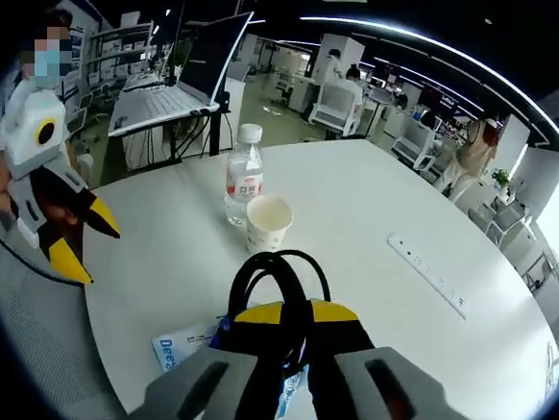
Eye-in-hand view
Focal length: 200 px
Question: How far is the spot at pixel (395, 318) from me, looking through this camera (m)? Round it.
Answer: The spot at pixel (395, 318) sits about 0.3 metres away.

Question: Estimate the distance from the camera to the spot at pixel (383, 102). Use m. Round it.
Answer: Depth: 2.8 metres.

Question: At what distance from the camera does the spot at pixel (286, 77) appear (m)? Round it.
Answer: It's about 3.9 metres away.

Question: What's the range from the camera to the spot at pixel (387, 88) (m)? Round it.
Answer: About 2.7 metres.

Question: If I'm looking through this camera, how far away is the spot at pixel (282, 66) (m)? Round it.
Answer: The spot at pixel (282, 66) sits about 4.0 metres away.

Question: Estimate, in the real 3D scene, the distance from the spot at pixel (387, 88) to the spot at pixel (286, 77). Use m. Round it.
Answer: 2.2 metres

